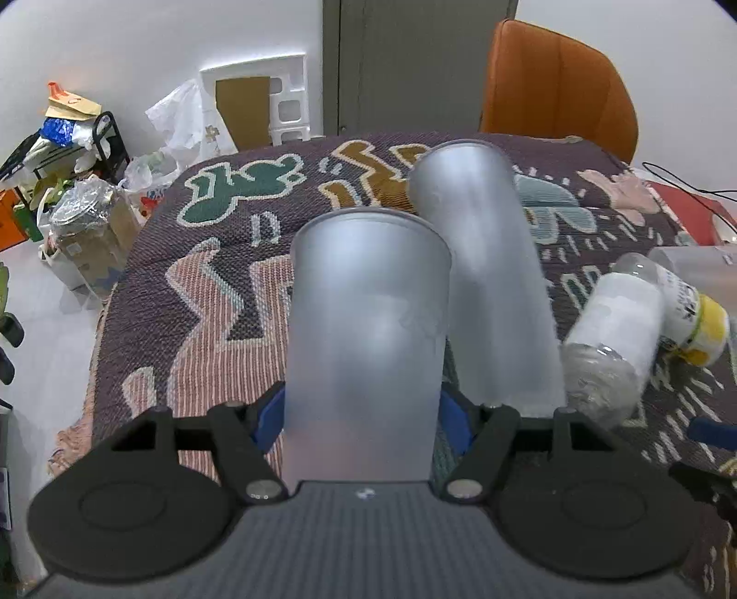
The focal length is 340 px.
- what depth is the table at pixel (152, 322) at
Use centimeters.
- 20.7 centimeters.
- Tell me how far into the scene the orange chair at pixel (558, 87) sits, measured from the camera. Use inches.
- 20.8 inches.
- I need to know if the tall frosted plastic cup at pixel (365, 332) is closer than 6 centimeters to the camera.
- No.
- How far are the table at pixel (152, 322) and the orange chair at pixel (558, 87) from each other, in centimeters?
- 79.9 centimeters.
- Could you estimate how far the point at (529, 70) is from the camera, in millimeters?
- 474 millimeters.
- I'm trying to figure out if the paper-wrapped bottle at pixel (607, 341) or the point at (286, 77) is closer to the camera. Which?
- The paper-wrapped bottle at pixel (607, 341).
